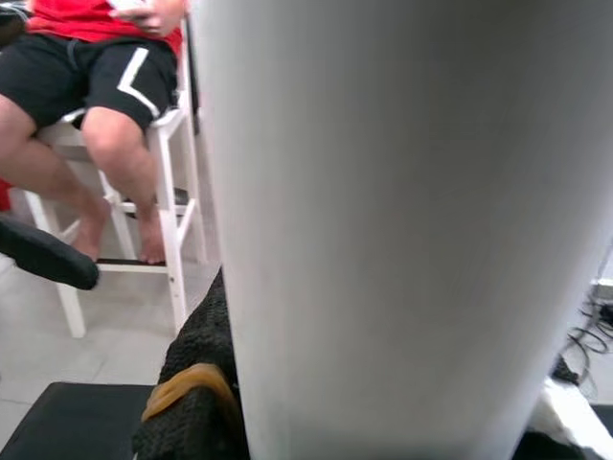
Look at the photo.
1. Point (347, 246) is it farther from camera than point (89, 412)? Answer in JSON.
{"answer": false}
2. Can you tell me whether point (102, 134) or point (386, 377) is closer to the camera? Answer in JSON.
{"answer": "point (386, 377)"}
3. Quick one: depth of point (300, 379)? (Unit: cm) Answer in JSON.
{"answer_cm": 6.0}
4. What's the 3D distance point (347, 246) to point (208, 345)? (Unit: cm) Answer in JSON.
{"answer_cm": 3.4}
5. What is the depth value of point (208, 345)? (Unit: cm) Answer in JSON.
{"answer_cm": 6.8}
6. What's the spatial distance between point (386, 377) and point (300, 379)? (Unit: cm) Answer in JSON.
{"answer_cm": 1.3}
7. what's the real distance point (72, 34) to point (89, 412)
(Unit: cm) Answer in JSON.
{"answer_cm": 92.9}
